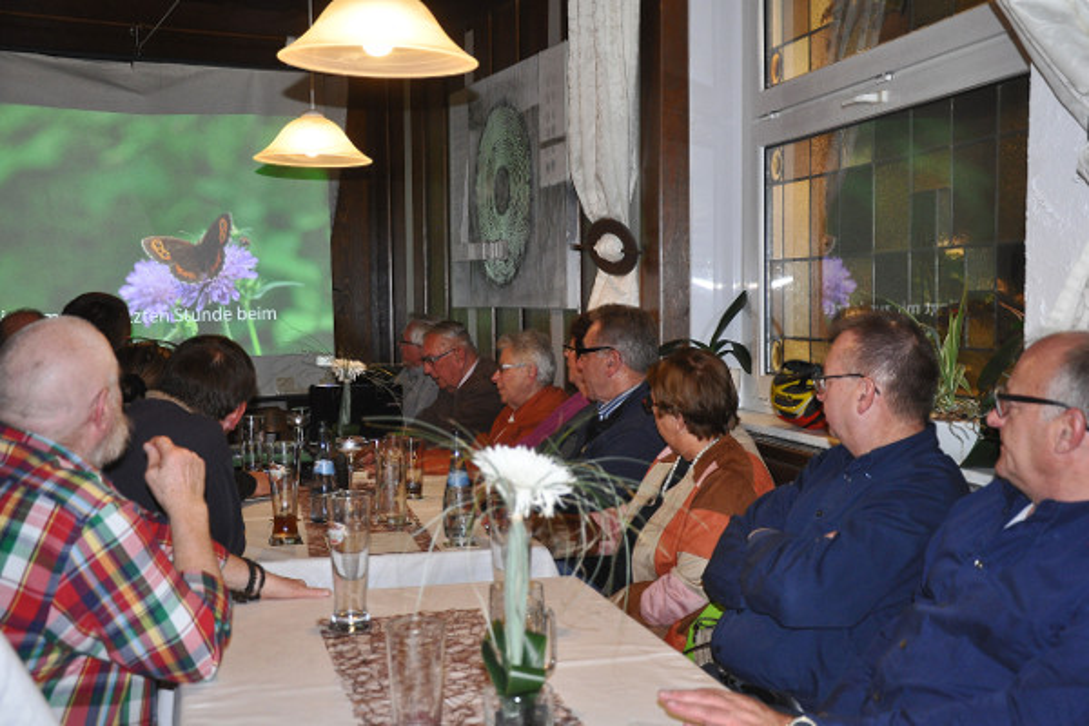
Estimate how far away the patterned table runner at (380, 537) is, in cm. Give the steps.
Endpoints: (305, 538), (430, 533)
Physical size: about 33.6 cm
Size in the image = sqrt((430 - 305)^2 + (538 - 533)^2) = 125 px
Focal length: about 1100 px
Depth = focal length * physical size / size in the image = 1100 * 33.6 / 125 = 295.7 cm
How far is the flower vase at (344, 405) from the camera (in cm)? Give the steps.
Endpoints: (344, 381), (344, 436)
Physical size: about 22.2 cm
Size in the image = 436 - 381 = 55 px
Depth = focal length * physical size / size in the image = 1100 * 22.2 / 55 = 444.0 cm
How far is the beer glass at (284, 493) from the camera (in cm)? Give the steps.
Endpoints: (283, 440), (286, 545)
Physical size: about 27.1 cm
Size in the image = sqrt((286 - 283)^2 + (545 - 440)^2) = 105 px
Depth = focal length * physical size / size in the image = 1100 * 27.1 / 105 = 283.9 cm
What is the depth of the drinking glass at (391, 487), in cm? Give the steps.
Endpoints: (389, 436), (392, 529)
Physical size: about 25.6 cm
Size in the image = sqrt((392 - 389)^2 + (529 - 436)^2) = 93 px
Depth = focal length * physical size / size in the image = 1100 * 25.6 / 93 = 302.8 cm
